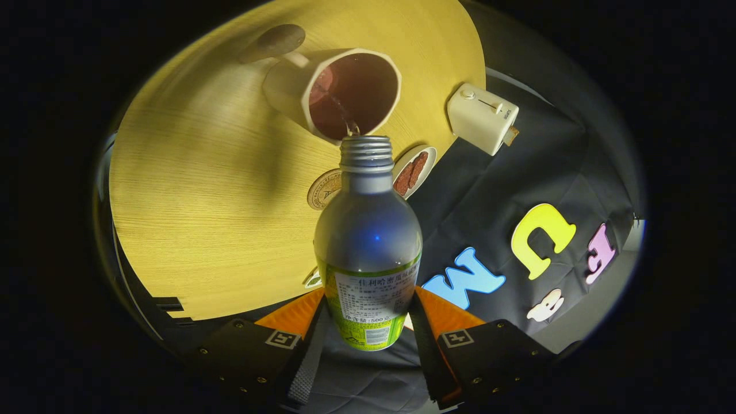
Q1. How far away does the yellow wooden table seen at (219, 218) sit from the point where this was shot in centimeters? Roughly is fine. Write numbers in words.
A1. Twenty-one centimetres

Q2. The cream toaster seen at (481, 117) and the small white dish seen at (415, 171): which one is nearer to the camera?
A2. The cream toaster

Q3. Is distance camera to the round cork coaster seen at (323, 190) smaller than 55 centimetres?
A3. Yes

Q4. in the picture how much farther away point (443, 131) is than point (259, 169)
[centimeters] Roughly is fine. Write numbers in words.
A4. Twenty-seven centimetres

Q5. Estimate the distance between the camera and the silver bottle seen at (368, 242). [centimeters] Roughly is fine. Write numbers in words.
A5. Eight centimetres

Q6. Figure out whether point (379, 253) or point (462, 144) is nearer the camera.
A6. Point (379, 253)

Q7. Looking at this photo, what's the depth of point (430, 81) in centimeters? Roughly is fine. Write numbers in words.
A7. Twenty-nine centimetres

